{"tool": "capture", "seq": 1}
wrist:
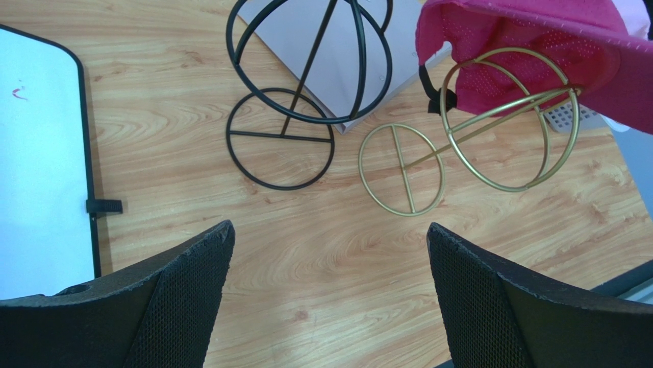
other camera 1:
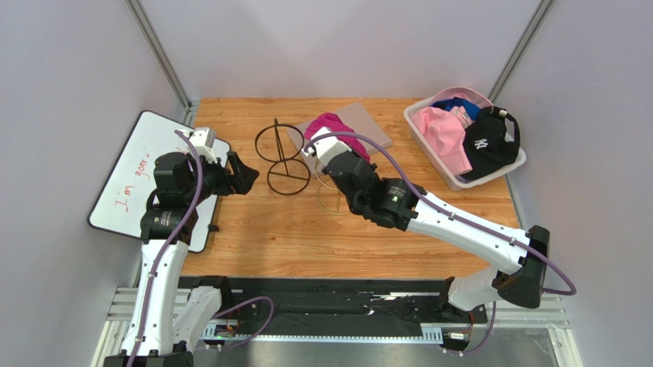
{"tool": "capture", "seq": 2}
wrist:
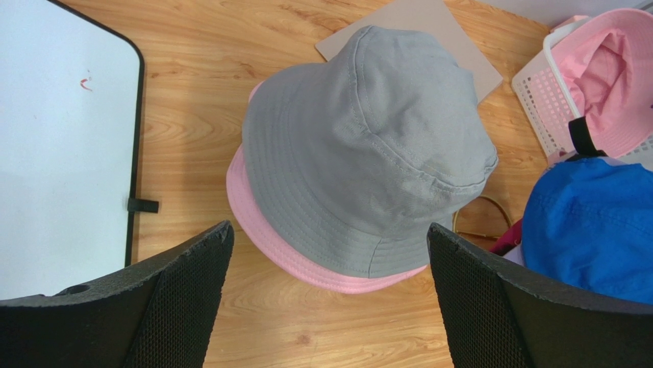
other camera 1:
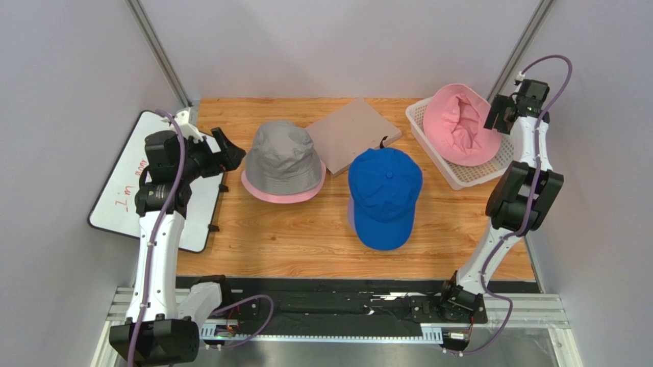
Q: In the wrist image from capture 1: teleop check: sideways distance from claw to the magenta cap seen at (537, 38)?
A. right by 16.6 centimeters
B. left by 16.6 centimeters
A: A.
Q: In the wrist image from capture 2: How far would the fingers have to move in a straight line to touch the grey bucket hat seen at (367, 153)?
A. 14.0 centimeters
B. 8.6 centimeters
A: B.
